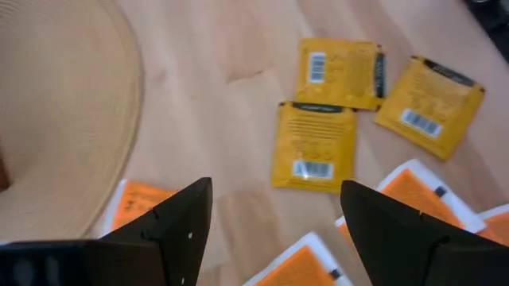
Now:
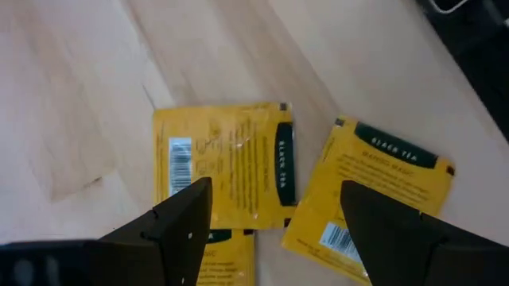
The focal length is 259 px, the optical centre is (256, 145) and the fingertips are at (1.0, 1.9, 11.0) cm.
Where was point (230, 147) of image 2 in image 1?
[348, 61]
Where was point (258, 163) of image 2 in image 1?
[364, 71]
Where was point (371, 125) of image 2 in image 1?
[433, 60]
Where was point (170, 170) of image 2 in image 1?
[310, 68]
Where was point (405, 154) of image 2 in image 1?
[454, 77]
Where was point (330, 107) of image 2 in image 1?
[409, 50]
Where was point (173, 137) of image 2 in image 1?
[313, 52]
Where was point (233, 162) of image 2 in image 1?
[349, 69]
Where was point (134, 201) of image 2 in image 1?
[281, 87]
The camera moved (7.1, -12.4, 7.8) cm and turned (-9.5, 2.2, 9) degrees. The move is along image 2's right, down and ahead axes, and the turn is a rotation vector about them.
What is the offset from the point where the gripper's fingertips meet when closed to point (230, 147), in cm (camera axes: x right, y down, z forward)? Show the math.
Same point in image 1: (348, 61)
Lens distortion: small
With the camera's turn undone = (348, 61) rotated by (9.5, -2.2, -9) degrees = (325, -2)
Parallax in y = -2 − 147 = -149 px
Pixels from centre = -2 − 145 = -147 px
Depth = (focal length × move down − pixels from centre × move ahead) / parallax = (259 × (-12.4) − (-147) × 7.8) / (-149) = (-3211.6 − (-1146.6)) / (-149) = -2065 / (-149) = 13.9 cm
Right of the camera = (x − centre x) × depth / focal length = (230 − 256) × 13.9 / 259 = -1.4 cm
Down from the camera = (y − centre y) × depth / focal length = (147 − 145) × 13.9 / 259 = 0.1 cm
Offset = (right, down, depth) − fingertips = (-1.4, 0.1, 13.9) − (1.0, 1.9, 11.0) = (-2.4, -1.8, 2.9) cm
Between the fingers? no
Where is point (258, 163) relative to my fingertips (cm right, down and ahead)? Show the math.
Same point in image 1: (364, 71)
Lens distortion: small
With the camera's turn undone = (364, 71) rotated by (9.5, -2.2, -9) degrees = (343, 7)
Parallax in y = 7 − 163 = -156 px
Pixels from centre = 7 − 145 = -138 px
Depth = (focal length × move down − pixels from centre × move ahead) / parallax = (259 × (-12.4) − (-138) × 7.8) / (-156) = (-3211.6 − (-1076.4)) / (-156) = -2135.2 / (-156) = 13.7 cm
Right of the camera = (x − centre x) × depth / focal length = (258 − 256) × 13.7 / 259 = 0.1 cm
Down from the camera = (y − centre y) × depth / focal length = (163 − 145) × 13.7 / 259 = 1.0 cm
Offset = (right, down, depth) − fingertips = (0.1, 1.0, 13.7) − (1.0, 1.9, 11.0) = (-0.9, -0.9, 2.7) cm
Between the fingers? no
